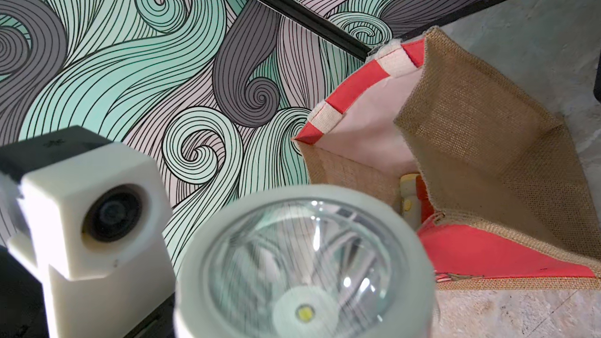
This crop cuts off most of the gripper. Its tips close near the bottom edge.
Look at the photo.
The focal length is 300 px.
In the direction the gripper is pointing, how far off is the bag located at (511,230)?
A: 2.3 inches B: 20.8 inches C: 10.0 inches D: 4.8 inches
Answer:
D
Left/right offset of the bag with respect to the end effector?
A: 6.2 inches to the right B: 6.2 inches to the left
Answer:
A
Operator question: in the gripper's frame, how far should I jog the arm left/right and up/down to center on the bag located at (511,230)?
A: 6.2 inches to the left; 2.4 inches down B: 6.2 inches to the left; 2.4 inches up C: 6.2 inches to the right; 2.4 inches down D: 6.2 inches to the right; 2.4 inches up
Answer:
C
